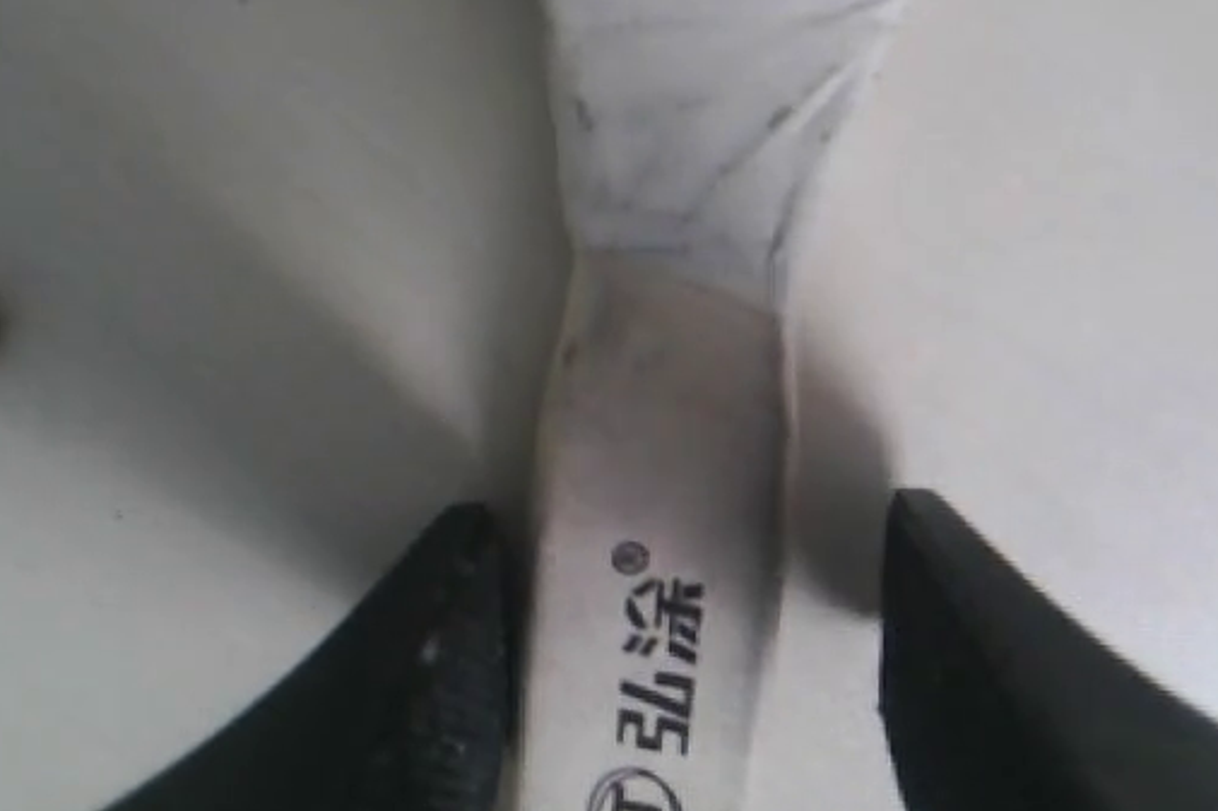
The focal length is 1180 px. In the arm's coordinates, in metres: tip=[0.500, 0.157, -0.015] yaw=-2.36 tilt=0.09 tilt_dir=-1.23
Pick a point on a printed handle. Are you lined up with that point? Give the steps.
Printed handle: at (665, 545)
Where the gripper would land: (686, 589)
Error right in the picture ≈ -0.003 m
Error up in the picture ≈ 0.008 m
Picture right, in the arm's axes = (cos(yaw), sin(yaw)) = (cos(-2.36), sin(-2.36)) = (-0.710, -0.704)
Picture up, in the arm's axes = (-sin(yaw), cos(yaw)) = (0.704, -0.710)
Move = error right · picture right + error up · picture up = -0.003 · (-0.710, -0.704) + 0.008 · (0.704, -0.710) = (0.008, -0.004) m
Goal = tip + move = (0.500, 0.157) + (0.008, -0.004) = (0.508, 0.153) m
Distance to move = √(0.008² + (-0.004)²) = 0.009 m
Lined up (within 0.02 m)? 0.009 < 0.02, so yes
